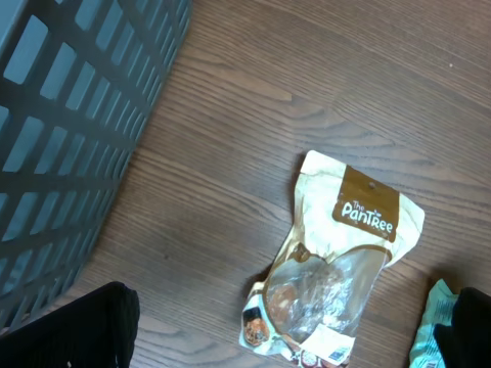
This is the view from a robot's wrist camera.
**I'm aiming for the snack bag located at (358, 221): left or right from here?**
From what I can see, right.

**Along the tool's pointing axis, how far past the tip is the snack bag?**
Something like 0.211 m.

